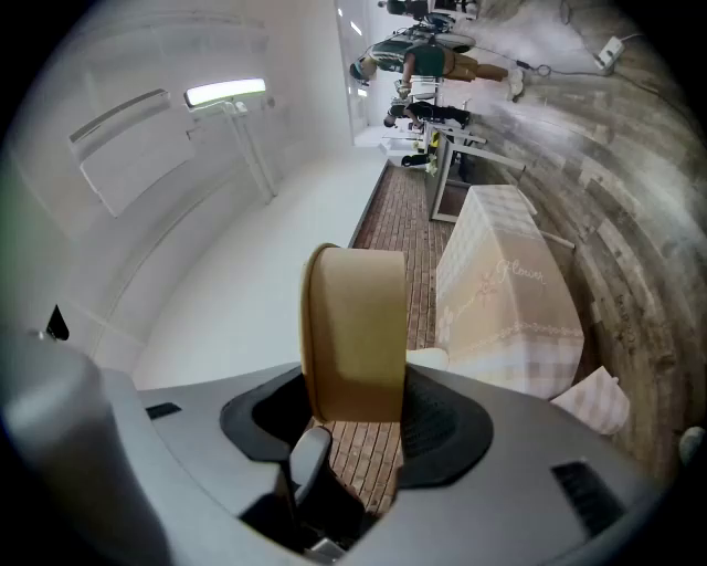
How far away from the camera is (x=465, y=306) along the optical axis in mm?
555

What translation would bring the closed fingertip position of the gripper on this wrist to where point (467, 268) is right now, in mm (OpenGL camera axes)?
(453, 108, -475)

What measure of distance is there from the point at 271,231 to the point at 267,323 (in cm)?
103.5

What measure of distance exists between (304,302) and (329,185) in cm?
243.6

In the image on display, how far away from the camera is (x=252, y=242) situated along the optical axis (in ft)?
5.00

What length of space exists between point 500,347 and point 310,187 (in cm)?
254.0

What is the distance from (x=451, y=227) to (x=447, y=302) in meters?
1.23

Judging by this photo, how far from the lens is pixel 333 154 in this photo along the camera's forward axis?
9.516 feet

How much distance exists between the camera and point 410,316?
109.6 centimetres

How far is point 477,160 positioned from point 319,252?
123.23 inches

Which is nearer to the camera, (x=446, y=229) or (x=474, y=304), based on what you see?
(x=474, y=304)

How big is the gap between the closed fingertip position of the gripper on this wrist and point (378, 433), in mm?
1032

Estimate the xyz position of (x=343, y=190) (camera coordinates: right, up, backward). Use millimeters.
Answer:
(-145, 1161, -1959)

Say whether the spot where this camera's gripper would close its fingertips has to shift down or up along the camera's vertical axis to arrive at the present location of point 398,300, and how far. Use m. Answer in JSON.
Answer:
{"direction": "up", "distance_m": 0.043}

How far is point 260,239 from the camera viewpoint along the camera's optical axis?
153.8cm

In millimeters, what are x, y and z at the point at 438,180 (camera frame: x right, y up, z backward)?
(788, 957, -1336)

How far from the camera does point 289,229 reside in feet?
5.17

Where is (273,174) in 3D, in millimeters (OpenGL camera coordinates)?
(-1339, 1786, -2316)

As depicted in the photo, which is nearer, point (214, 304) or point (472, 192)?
point (472, 192)

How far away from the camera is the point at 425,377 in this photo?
0.262ft

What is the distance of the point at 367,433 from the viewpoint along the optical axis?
748mm

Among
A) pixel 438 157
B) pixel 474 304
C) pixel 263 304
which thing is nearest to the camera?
pixel 474 304

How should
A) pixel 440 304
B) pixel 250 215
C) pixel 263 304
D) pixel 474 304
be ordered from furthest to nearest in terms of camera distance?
pixel 250 215
pixel 263 304
pixel 440 304
pixel 474 304

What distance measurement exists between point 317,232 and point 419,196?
1.50 metres

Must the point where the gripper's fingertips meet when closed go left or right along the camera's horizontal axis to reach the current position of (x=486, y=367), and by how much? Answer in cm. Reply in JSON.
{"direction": "right", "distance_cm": 35.6}

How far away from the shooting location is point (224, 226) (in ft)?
5.70

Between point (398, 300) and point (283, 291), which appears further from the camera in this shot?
point (283, 291)
